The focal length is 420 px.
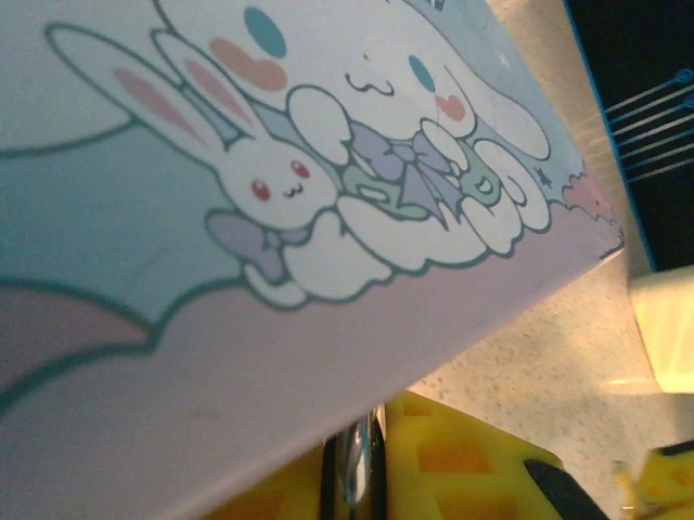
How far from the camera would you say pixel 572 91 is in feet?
1.608

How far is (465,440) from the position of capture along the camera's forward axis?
70mm

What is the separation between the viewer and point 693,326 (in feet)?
1.280

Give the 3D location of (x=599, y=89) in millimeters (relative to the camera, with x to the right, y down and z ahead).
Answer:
(377, -255, 625)

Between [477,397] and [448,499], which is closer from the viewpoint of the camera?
[448,499]

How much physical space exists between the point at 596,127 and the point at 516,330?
40.1cm

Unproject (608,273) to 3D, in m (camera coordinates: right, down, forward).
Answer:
(0.254, 0.014, 0.406)

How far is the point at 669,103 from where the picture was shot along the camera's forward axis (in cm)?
56.4

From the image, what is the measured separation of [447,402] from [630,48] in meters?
0.648

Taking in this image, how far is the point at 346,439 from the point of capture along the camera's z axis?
63mm

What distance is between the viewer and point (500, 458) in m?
0.065

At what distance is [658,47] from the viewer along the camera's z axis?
57.0 cm

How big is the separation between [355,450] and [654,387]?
46.7cm

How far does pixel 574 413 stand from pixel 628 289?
0.221 metres

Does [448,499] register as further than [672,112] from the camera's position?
No

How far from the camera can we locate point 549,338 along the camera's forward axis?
0.282m

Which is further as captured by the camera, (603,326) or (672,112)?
(672,112)
